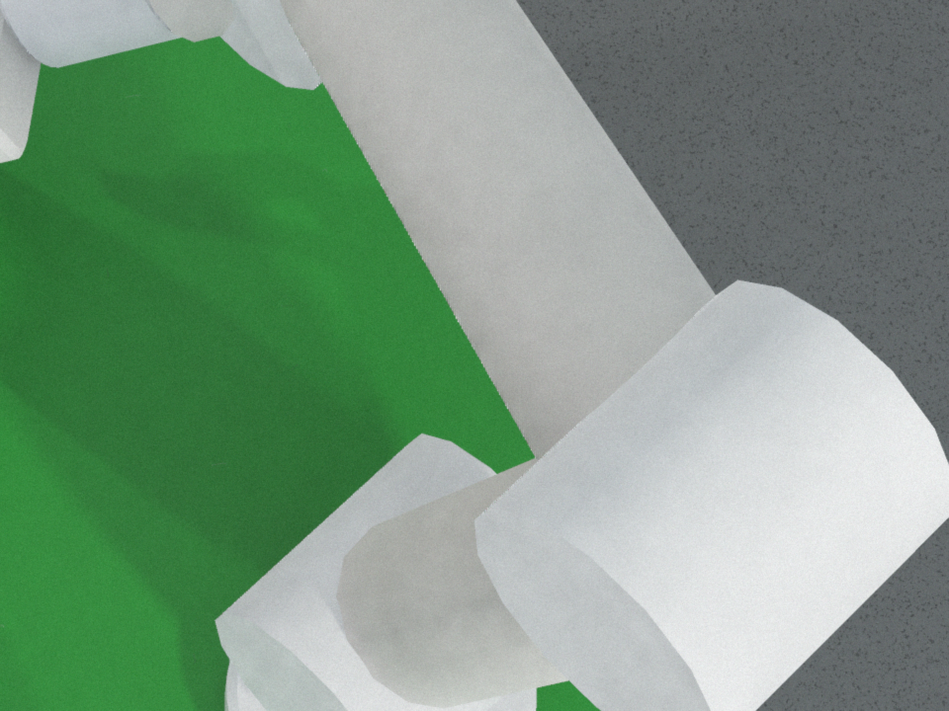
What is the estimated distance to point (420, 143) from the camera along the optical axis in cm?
111.5

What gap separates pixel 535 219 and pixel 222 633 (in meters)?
0.293

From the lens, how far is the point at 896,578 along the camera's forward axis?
7.552ft

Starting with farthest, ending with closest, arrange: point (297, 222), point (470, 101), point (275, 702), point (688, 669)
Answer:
point (297, 222), point (275, 702), point (470, 101), point (688, 669)

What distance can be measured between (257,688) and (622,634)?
14.54 inches

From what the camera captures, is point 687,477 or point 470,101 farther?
point 470,101

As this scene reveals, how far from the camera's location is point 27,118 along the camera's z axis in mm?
1312

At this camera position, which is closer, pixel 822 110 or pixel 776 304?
pixel 776 304

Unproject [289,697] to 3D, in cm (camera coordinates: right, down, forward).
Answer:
(-7.0, 12.9, 127.4)

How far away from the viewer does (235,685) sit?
1.362m

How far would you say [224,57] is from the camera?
1510 millimetres

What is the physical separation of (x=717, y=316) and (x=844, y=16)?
1513 mm

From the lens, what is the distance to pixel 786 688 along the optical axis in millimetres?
2263

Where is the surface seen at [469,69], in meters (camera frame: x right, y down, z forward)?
(-0.002, -0.095, 1.124)

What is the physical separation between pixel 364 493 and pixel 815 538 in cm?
35.4

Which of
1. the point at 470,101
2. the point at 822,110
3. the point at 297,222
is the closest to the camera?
the point at 470,101

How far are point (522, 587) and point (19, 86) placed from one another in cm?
41.0

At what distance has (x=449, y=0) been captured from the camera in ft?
3.801

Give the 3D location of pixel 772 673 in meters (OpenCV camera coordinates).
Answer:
(0.085, 0.091, 0.962)

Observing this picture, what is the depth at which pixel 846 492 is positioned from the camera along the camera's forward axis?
0.957 metres

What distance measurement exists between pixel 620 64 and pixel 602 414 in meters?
1.477

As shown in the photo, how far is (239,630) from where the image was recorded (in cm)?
126.1
